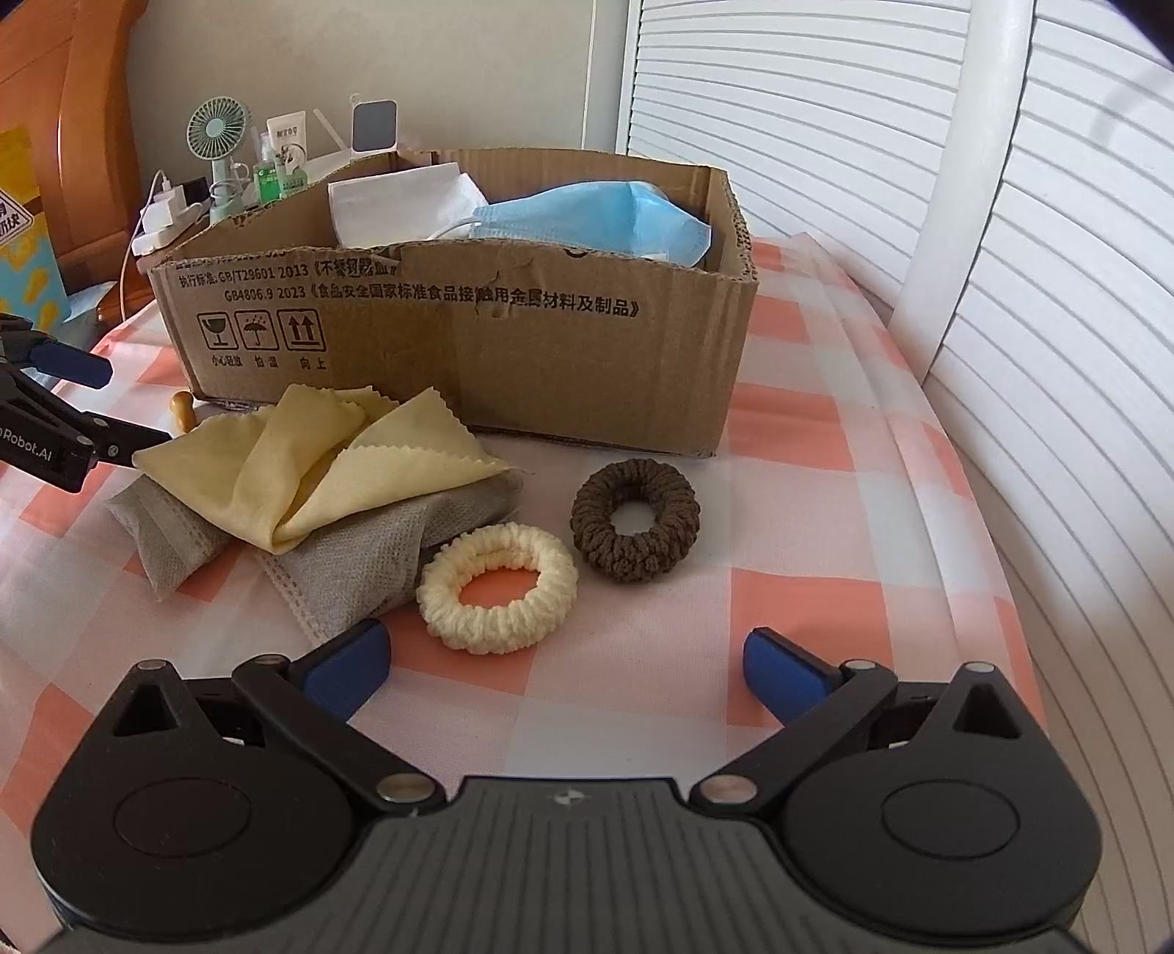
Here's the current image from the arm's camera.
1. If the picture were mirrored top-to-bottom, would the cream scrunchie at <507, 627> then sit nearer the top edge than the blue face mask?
Yes
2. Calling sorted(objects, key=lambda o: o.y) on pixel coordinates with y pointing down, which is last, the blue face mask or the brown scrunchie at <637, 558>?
The brown scrunchie
